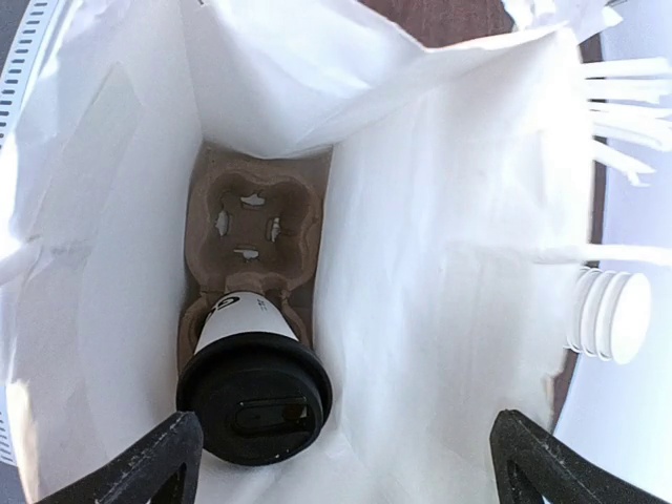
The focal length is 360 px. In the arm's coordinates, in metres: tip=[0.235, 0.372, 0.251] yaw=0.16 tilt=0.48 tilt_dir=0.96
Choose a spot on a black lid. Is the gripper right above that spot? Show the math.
Black lid: at (255, 387)
Where the gripper would land: (285, 344)
Offset right in the image ≈ -0.017 m
Offset up in the image ≈ -0.019 m
Image right, in the arm's axes = (cos(yaw), sin(yaw)) = (cos(0.16), sin(0.16)) = (0.987, 0.159)
Image up, in the arm's axes = (-sin(yaw), cos(yaw)) = (-0.159, 0.987)
Move = offset right × image right + offset up × image up = -0.017 × (0.987, 0.159) + (-0.019) × (-0.159, 0.987) = (-0.014, -0.021) m
Target = tip + move = (0.235, 0.372) + (-0.014, -0.021) = (0.221, 0.351) m
Distance to move = √((-0.014)² + (-0.021)²) = 0.025 m
Lined up (within 0.02 m)? 0.025 ≥ 0.02, so no
